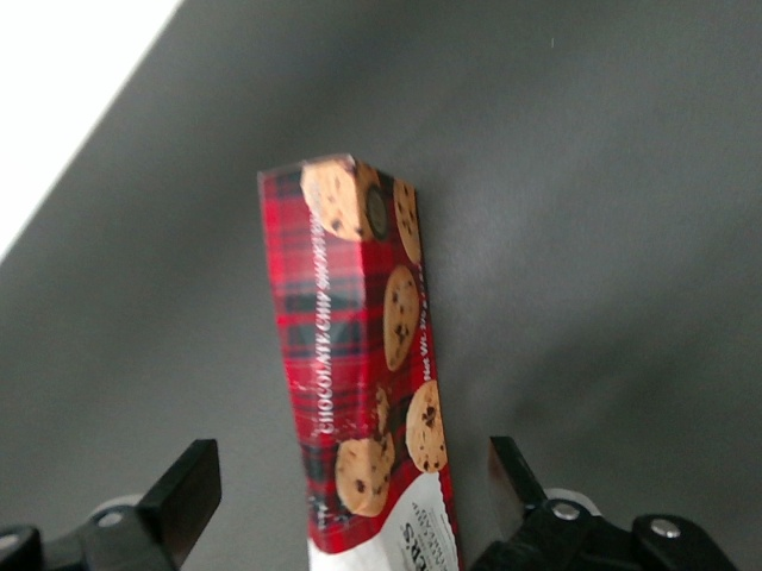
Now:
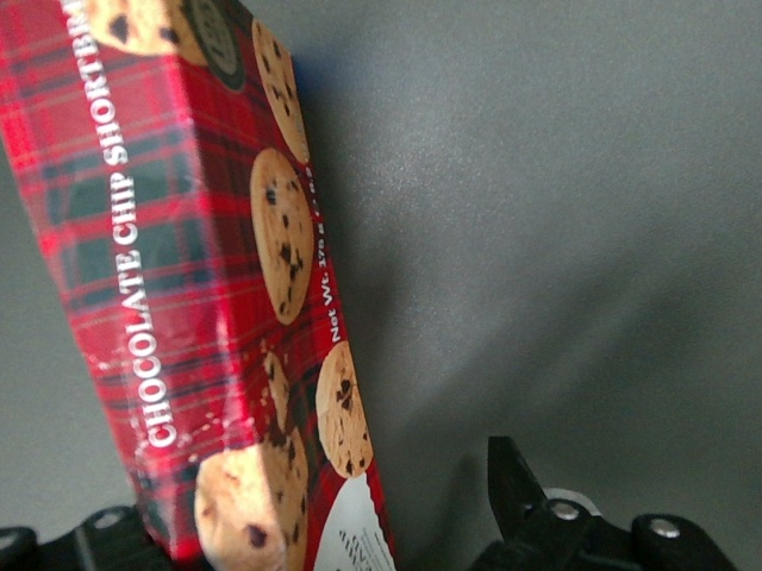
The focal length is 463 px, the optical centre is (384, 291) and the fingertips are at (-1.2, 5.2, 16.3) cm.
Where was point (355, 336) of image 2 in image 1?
[441, 375]
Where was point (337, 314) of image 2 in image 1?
[430, 362]
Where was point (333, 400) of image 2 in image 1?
[419, 419]
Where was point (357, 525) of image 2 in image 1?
[427, 504]
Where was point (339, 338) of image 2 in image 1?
[430, 378]
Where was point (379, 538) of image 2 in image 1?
[444, 518]
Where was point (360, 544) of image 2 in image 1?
[427, 516]
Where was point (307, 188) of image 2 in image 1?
[418, 279]
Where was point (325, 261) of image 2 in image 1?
[425, 325]
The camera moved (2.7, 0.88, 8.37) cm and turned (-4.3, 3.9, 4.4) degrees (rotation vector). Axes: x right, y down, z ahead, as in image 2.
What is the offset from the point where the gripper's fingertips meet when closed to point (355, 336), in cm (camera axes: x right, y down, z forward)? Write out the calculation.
In image 1: (441, 375)
Lens distortion: small
Without the rotation = (441, 375) rotated by (4.3, -3.9, -4.4) degrees = (414, 336)
Shift in x = 414 - 355 = 59 px
Pixels from centre = 414 - 384 = 30 px
Depth = (focal length * move right - pixels from centre * move ahead) / shift = (463 * 2.7 - 30 * 8.37) / 59 = (1250.1 - 251.1) / 59 = 999 / 59 = 16.9 cm
Right of the camera = (x - centre x) * depth / focal length = (355 - 384) * 16.9 / 463 = -1.1 cm
Down from the camera = (y - centre y) * depth / focal length = (336 - 291) * 16.9 / 463 = 1.6 cm
Offset = (right, down, depth) - fingertips = (-1.1, 1.6, 16.9) - (-1.2, 5.2, 16.3) = (0.1, -3.6, 0.6) cm
Between the fingers? no
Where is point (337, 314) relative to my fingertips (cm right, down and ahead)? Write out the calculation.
In image 1: (430, 362)
Lens distortion: small
Without the rotation = (430, 362) rotated by (4.3, -3.9, -4.4) degrees = (402, 324)
Shift in x = 402 - 337 = 65 px
Pixels from centre = 402 - 384 = 18 px
Depth = (focal length * move right - pixels from centre * move ahead) / shift = (463 * 2.7 - 18 * 8.37) / 65 = (1250.1 - 150.66) / 65 = 1099.44 / 65 = 16.9 cm
Right of the camera = (x - centre x) * depth / focal length = (337 - 384) * 16.9 / 463 = -1.7 cm
Down from the camera = (y - centre y) * depth / focal length = (314 - 291) * 16.9 / 463 = 0.8 cm
Offset = (right, down, depth) - fingertips = (-1.7, 0.8, 16.9) - (-1.2, 5.2, 16.3) = (-0.5, -4.4, 0.6) cm
Between the fingers? no
